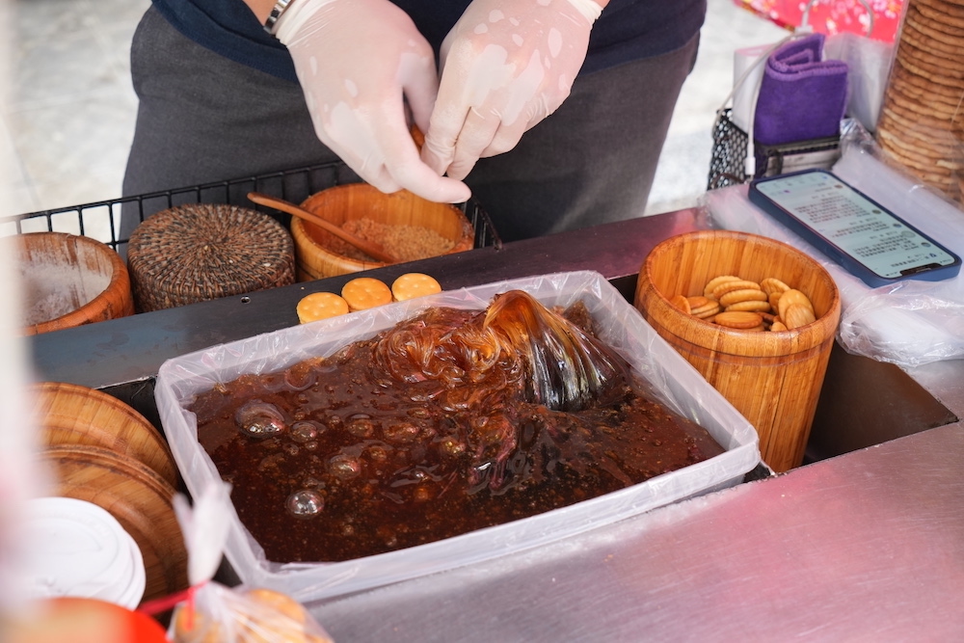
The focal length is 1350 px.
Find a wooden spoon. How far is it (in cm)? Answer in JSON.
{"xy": [325, 225], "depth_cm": 114.4}
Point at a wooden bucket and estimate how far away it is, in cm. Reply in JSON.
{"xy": [746, 354], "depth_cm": 94.4}
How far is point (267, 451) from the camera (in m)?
0.866
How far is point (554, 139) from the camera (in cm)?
135.6
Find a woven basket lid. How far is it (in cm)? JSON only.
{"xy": [206, 255], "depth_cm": 107.8}
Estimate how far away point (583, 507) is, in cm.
82.5
